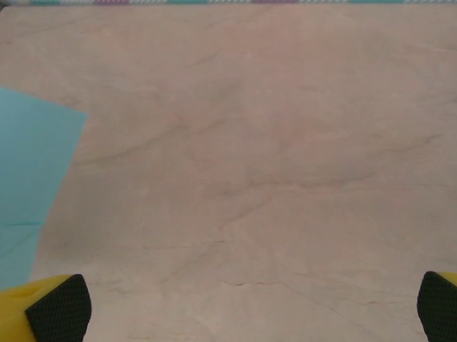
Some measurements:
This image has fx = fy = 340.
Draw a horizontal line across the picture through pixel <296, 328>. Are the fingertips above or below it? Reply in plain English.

The fingertips appear above pixel <296, 328> in the picture.

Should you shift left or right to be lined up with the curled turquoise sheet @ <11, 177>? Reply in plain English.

From the hand's current position, the curled turquoise sheet @ <11, 177> is to the left.

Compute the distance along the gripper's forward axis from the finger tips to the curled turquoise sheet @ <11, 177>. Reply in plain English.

The curled turquoise sheet @ <11, 177> lies ahead of the gripper tips, along the gripper axis, by 150 millimeters.

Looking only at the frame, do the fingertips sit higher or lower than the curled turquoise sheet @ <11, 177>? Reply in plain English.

The fingertips are lower in the frame.

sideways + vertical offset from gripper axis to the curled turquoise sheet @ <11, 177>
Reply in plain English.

The alignment correction needed for the curled turquoise sheet @ <11, 177> in the gripper's frame is 178 millimeters to the left and 47 millimeters down.

